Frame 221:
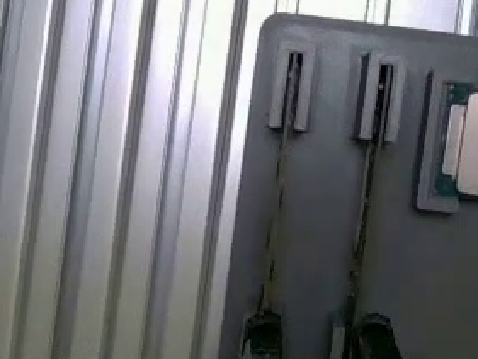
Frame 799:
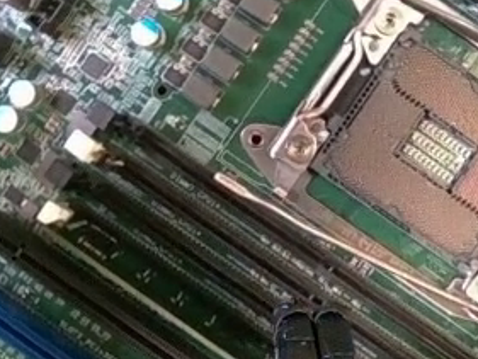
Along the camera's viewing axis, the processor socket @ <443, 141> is 200 mm out.
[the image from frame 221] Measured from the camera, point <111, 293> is 296 mm away.
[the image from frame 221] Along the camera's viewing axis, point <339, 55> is 282 mm out.
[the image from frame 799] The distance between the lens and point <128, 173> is 201 mm.
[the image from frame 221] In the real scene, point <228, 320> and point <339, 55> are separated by 123 mm, point to point.
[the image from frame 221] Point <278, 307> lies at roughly 288 mm from the camera.
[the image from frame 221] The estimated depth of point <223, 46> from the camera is 290 mm.
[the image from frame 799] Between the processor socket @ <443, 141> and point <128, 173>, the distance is 95 mm.
